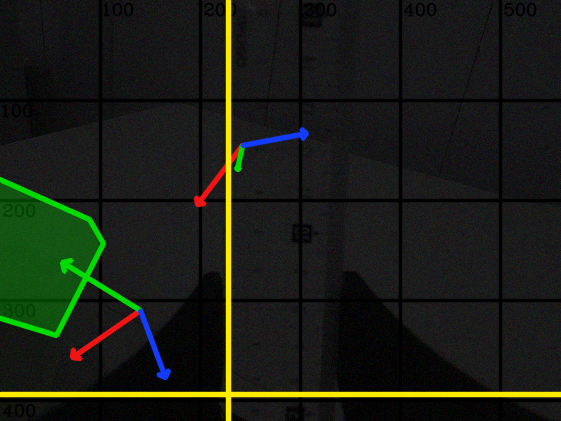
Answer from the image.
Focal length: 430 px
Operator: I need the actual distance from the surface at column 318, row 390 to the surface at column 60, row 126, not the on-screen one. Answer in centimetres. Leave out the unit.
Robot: 155
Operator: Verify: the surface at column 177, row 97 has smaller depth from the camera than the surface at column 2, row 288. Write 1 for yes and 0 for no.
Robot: 0
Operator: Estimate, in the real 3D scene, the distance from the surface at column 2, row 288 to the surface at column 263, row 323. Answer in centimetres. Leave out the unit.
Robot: 33
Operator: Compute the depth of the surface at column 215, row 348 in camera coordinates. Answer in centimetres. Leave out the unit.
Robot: 10
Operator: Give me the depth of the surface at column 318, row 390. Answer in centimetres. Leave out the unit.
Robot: 11
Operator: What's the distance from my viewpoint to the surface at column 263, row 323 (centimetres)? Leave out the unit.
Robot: 10
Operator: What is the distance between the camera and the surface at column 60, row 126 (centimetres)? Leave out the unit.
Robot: 144
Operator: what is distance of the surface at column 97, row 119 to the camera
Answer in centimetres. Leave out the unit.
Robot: 128
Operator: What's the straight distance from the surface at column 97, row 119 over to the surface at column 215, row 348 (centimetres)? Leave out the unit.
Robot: 132
